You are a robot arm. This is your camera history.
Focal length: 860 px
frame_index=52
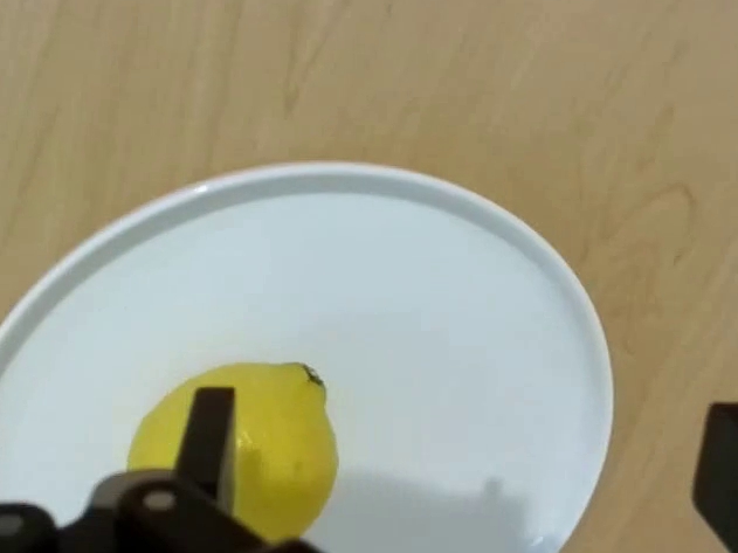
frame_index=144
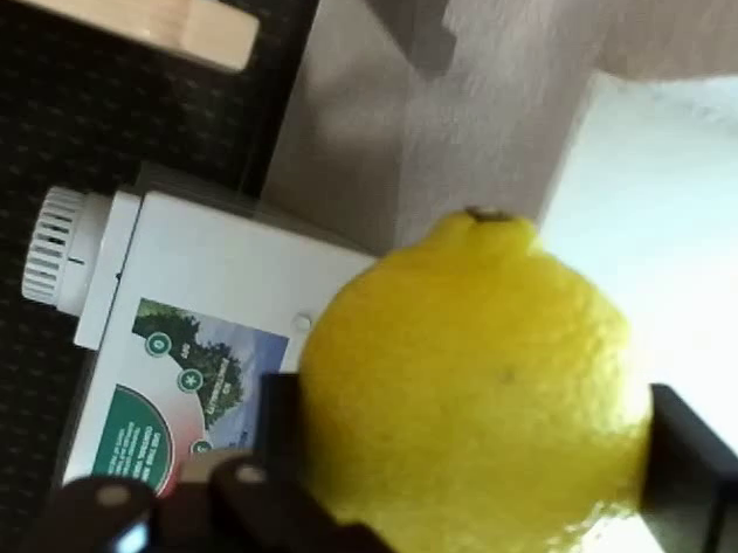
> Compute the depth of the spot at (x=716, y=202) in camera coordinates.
Approx. 274 millimeters.
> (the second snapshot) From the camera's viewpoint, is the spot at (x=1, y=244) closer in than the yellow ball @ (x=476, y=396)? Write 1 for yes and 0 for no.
0
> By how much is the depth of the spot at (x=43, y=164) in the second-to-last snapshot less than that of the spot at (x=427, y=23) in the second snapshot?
230 millimeters.
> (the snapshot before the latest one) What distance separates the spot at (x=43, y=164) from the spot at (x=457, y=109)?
Approx. 140 millimeters.
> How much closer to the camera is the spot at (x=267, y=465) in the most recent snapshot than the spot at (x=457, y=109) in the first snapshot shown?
182 millimeters.
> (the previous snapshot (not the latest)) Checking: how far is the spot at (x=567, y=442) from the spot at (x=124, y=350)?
Approx. 195 millimeters.
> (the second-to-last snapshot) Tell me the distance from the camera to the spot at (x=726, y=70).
Approx. 325 millimeters.
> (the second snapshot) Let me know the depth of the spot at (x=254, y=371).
Approx. 425 millimeters.
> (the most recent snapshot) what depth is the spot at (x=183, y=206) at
Approx. 404 millimeters.
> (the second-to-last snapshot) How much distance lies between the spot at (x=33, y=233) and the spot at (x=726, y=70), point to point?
Approx. 252 millimeters.
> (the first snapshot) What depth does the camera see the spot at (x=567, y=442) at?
Approx. 377 millimeters.
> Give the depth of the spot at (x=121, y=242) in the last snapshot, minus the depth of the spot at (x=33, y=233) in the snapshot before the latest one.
123 millimeters.
